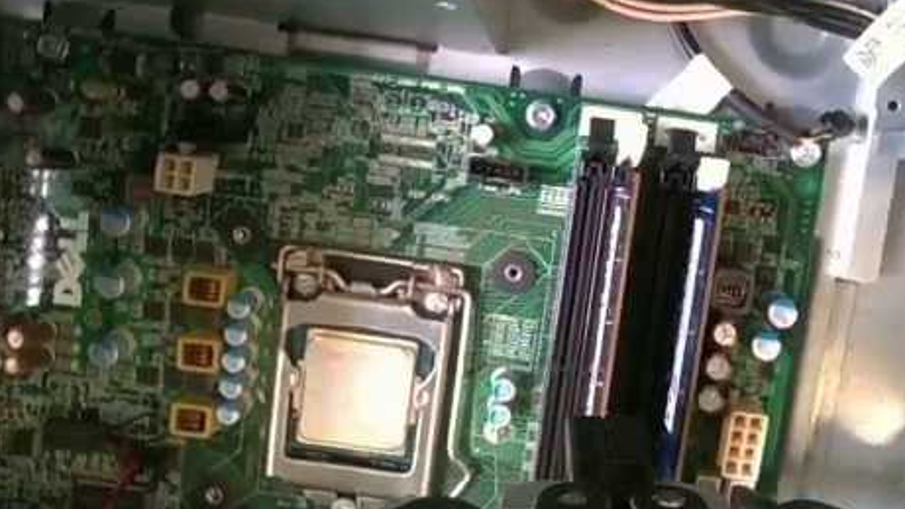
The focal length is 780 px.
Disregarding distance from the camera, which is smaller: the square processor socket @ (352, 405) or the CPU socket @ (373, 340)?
The square processor socket.

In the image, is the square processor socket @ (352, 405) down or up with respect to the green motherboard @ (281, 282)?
Down.

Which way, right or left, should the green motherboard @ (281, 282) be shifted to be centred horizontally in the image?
Right.

